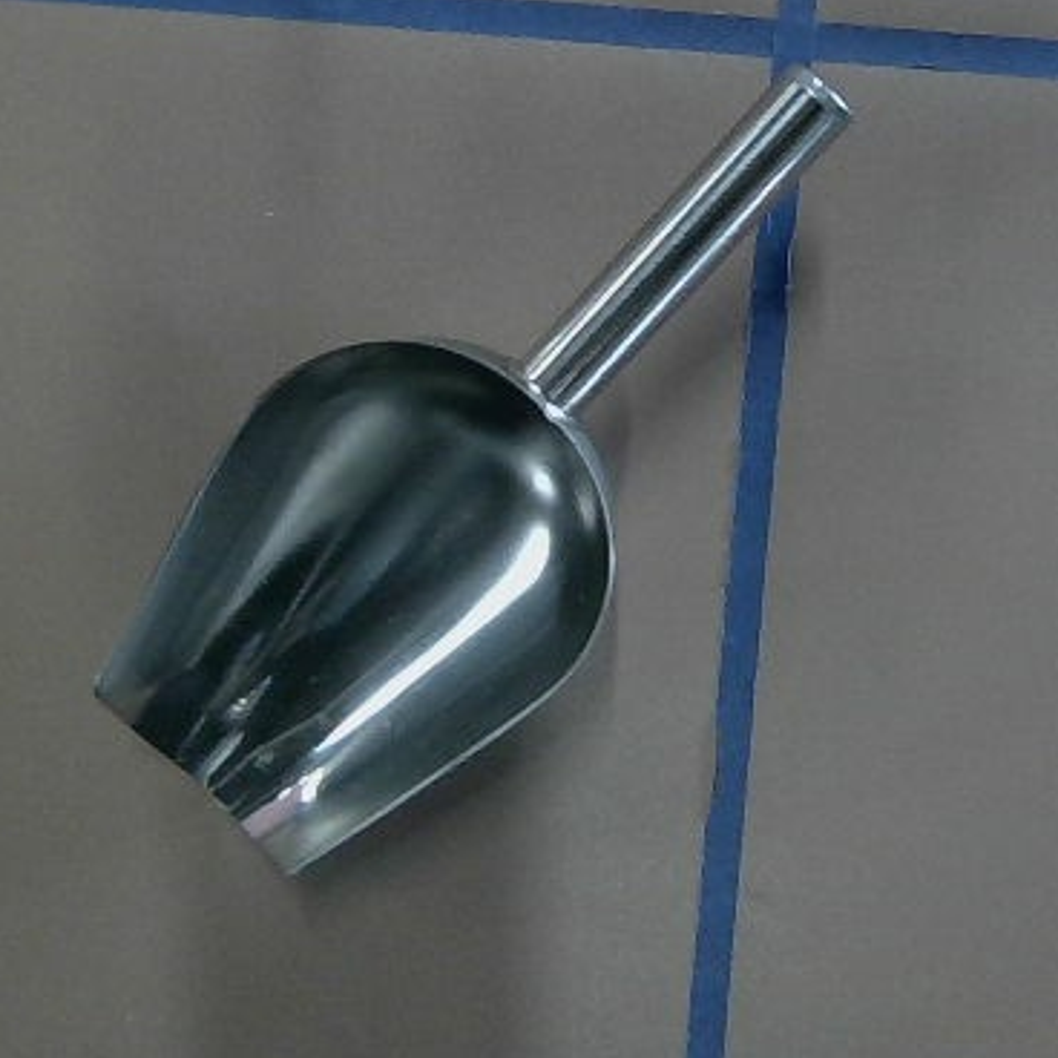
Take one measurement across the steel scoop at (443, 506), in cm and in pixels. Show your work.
Physical size: about 23.4 cm
Endpoints: (194, 775), (831, 88)
Size in the image = sqrt((831 - 194)^2 + (775 - 88)^2) = 937 px
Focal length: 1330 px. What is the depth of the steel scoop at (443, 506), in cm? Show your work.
Depth = focal length * physical size / size in the image = 1330 * 23.4 / 937 = 33.2 cm
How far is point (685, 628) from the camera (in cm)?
35.0
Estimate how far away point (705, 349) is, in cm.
34.7
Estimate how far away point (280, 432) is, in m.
0.314
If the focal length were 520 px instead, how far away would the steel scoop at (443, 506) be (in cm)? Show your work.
Depth = focal length * physical size / size in the image = 520 * 23.4 / 937 = 13.0 cm
